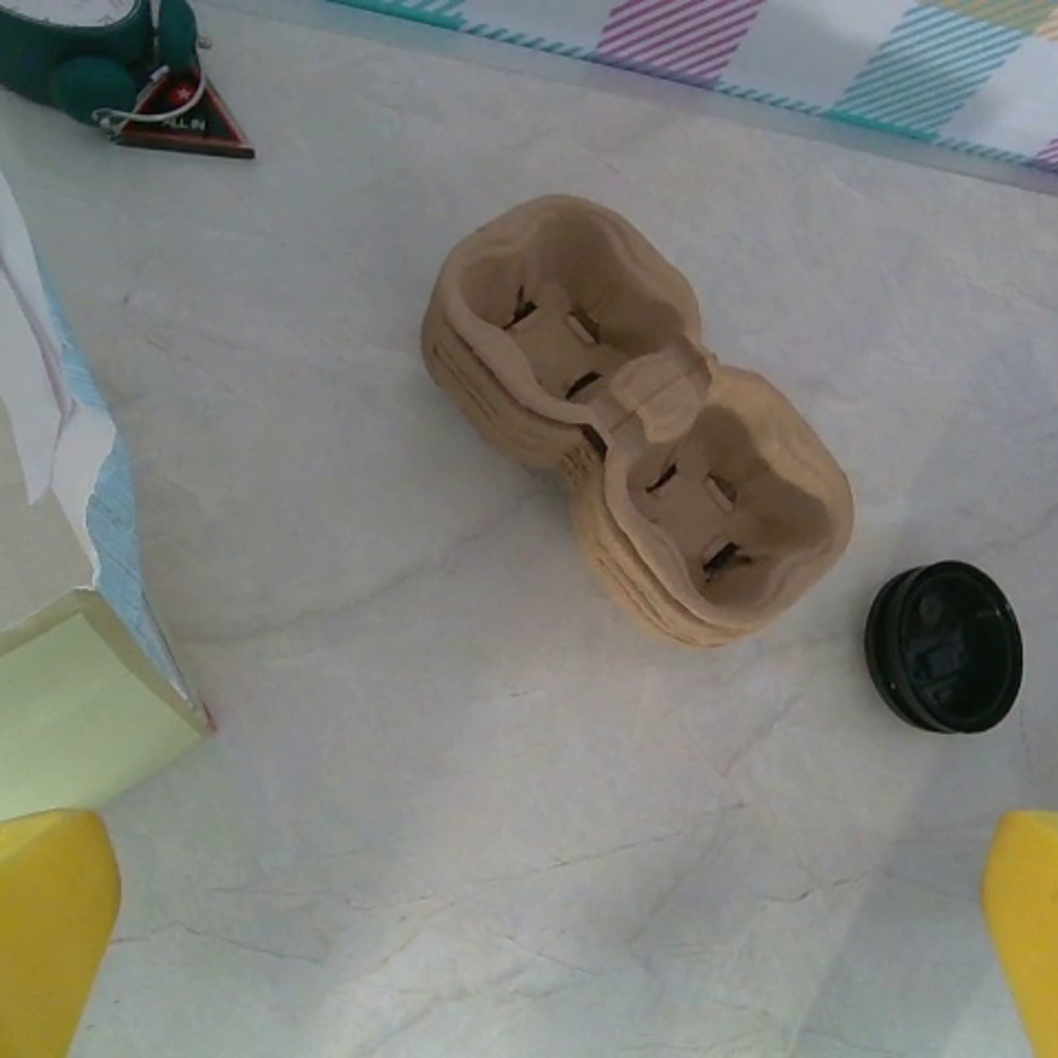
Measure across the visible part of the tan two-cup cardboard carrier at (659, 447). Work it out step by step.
Physical size ≈ 20.9 cm
Edges: (477, 232), (790, 602)
Size in the image = √((790 − 477)² + (602 − 232)²) = 485 px
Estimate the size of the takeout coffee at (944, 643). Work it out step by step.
Physical size ≈ 9.0 cm
Edges: (944, 560), (944, 732)
Size in the image = 732 − 560 = 172 px
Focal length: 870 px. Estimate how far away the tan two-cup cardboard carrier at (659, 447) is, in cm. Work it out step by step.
Depth = focal length × physical size / size in the image = 870 × 20.9 / 485 = 37.5 cm
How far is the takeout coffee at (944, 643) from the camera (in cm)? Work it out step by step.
Depth = focal length × physical size / size in the image = 870 × 9.0 / 172 = 45.5 cm
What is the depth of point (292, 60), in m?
0.48
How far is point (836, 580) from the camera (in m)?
0.48
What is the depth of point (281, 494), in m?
0.41
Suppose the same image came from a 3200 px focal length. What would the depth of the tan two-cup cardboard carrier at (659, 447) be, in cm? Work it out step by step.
Depth = focal length × physical size / size in the image = 3200 × 20.9 / 485 = 137.9 cm
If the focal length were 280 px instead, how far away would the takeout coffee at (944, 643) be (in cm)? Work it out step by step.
Depth = focal length × physical size / size in the image = 280 × 9.0 / 172 = 14.7 cm
